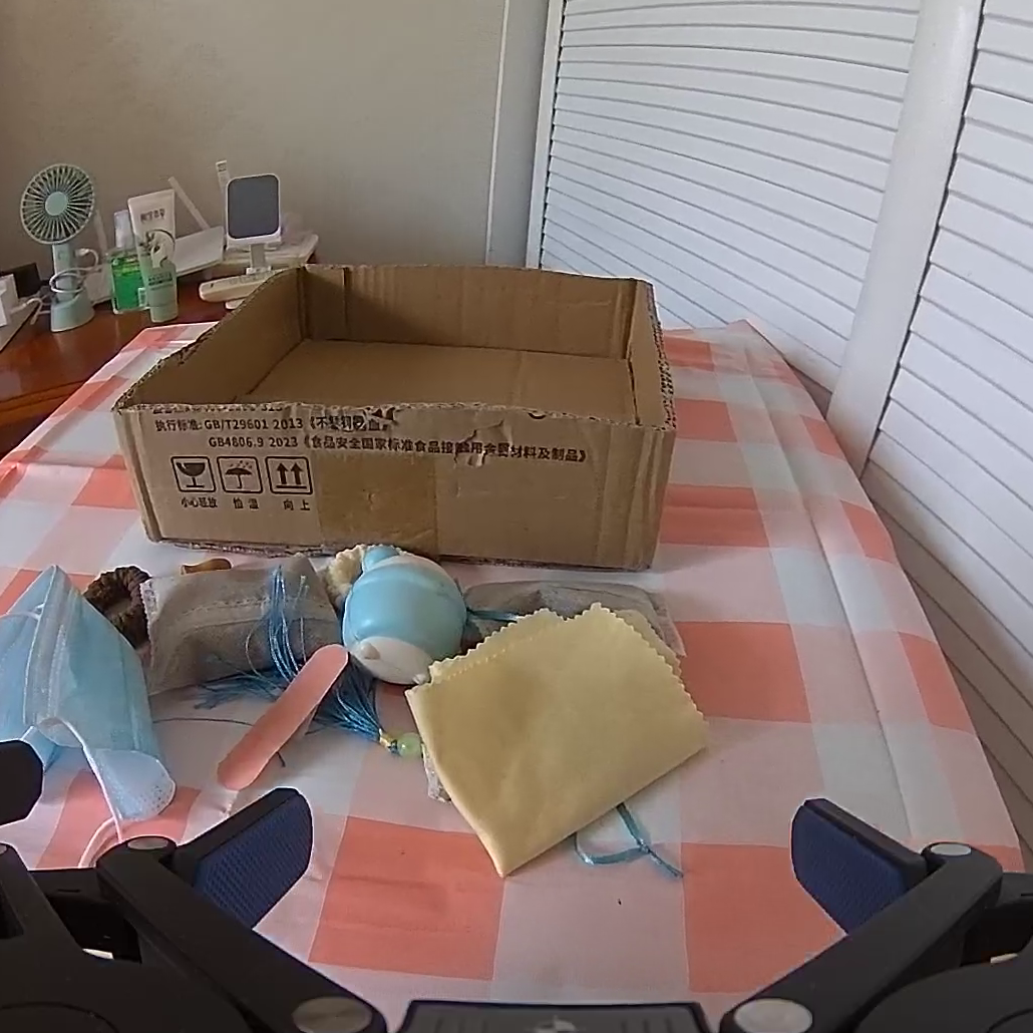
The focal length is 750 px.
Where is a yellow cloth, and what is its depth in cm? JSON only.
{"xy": [555, 720], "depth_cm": 24.1}
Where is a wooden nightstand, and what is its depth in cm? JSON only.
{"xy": [8, 394], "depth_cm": 57.8}
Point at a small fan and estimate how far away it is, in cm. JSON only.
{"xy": [58, 200], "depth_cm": 61.5}
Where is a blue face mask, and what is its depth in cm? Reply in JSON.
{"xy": [53, 680], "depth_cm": 20.7}
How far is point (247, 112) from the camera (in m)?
0.779
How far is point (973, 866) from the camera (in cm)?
8.9
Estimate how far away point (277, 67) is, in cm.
74.9
